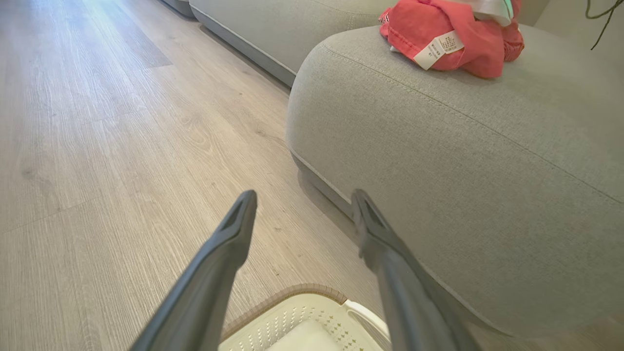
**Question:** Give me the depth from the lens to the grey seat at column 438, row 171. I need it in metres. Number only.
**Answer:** 0.299

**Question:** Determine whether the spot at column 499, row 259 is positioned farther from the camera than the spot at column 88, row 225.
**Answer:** no

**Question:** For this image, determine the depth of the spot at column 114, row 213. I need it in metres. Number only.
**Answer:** 0.485

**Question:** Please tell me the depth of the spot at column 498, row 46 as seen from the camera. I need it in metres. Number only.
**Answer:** 0.288

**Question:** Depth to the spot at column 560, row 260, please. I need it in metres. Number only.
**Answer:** 0.243

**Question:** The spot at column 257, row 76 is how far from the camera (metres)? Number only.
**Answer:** 1.012

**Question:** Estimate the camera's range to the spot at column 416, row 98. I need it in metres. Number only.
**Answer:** 0.307

